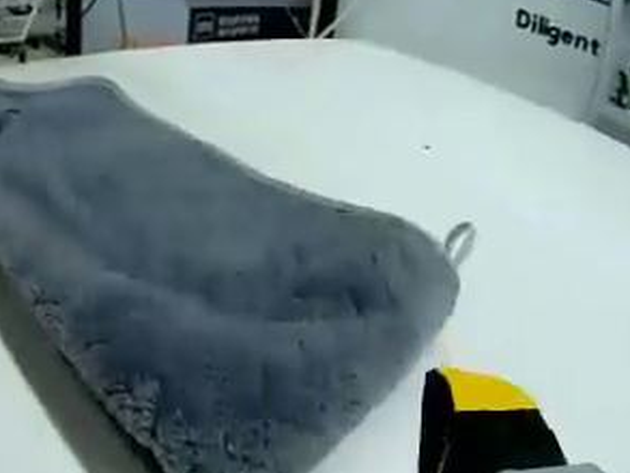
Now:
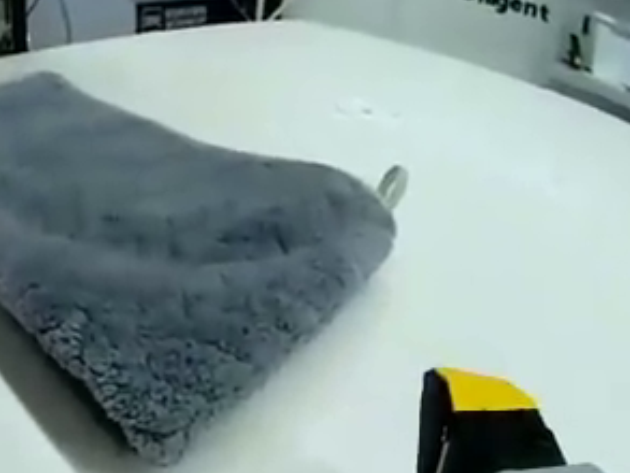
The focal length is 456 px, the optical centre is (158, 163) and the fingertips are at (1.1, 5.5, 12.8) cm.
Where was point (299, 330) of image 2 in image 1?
[371, 404]
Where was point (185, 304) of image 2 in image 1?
[265, 377]
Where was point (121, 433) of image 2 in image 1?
out of view
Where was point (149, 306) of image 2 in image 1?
[226, 377]
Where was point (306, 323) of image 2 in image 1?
[378, 397]
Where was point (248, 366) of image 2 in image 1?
[321, 445]
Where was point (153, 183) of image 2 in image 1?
[222, 225]
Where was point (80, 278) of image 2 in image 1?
[152, 336]
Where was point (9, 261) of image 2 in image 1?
[71, 303]
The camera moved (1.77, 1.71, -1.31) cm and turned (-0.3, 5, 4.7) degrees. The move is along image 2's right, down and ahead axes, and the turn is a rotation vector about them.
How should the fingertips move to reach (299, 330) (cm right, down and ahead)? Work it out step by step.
Same point in image 1: (371, 404)
Lens distortion: too large to triangulate
Depth ≈ 14.7 cm
Right of the camera ≈ 5.0 cm
Down from the camera ≈ 5.8 cm
From the fingertips = (right, down, depth) - fingertips = (5.0, 5.8, 14.7) - (1.1, 5.5, 12.8) = (3.9, 0.3, 1.9) cm
Would the fingertips close on that exact spot? no
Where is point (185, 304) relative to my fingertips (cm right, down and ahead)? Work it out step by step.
Same point in image 1: (265, 377)
Lens distortion: too large to triangulate
Depth ≈ 14.3 cm
Right of the camera ≈ 0.9 cm
Down from the camera ≈ 4.6 cm
From the fingertips = (right, down, depth) - fingertips = (0.9, 4.6, 14.3) - (1.1, 5.5, 12.8) = (-0.2, -0.9, 1.5) cm
Would the fingertips close on that exact spot? no
